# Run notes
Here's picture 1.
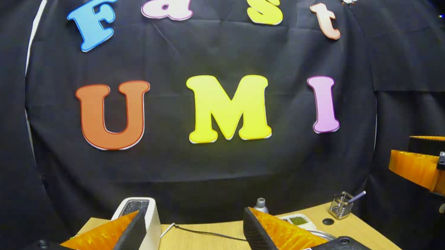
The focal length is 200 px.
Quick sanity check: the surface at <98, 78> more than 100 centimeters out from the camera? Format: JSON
{"result": false}

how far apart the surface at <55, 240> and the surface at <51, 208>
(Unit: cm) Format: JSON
{"result_cm": 18.9}

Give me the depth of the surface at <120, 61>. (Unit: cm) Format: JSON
{"result_cm": 63.4}

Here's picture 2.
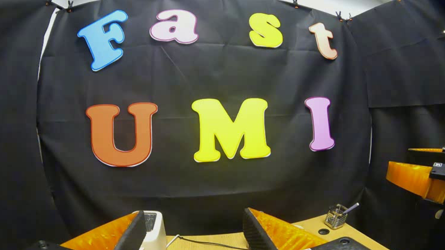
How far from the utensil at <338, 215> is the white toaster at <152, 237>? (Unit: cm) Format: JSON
{"result_cm": 69.1}

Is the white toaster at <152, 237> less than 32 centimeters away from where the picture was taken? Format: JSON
{"result": false}

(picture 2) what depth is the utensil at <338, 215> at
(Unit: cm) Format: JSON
{"result_cm": 59.4}

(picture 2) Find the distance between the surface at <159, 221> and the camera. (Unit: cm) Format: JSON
{"result_cm": 52.9}

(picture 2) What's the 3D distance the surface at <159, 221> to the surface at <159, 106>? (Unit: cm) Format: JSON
{"result_cm": 49.3}

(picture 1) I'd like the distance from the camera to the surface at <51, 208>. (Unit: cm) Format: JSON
{"result_cm": 52.2}

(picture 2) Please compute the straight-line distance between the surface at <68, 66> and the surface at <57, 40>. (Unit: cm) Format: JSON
{"result_cm": 22.9}

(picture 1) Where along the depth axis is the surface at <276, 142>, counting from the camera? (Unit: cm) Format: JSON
{"result_cm": 76.7}

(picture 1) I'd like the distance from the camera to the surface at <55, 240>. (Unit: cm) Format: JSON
{"result_cm": 46.5}

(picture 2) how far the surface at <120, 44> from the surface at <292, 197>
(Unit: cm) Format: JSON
{"result_cm": 114.0}

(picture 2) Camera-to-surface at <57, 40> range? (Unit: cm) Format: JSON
{"result_cm": 60.9}

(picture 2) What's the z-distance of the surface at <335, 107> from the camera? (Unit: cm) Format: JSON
{"result_cm": 90.6}

